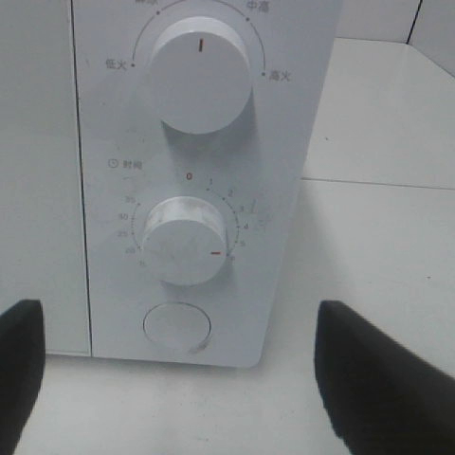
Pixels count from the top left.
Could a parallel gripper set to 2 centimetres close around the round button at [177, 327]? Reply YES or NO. NO
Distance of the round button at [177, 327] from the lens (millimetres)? 251
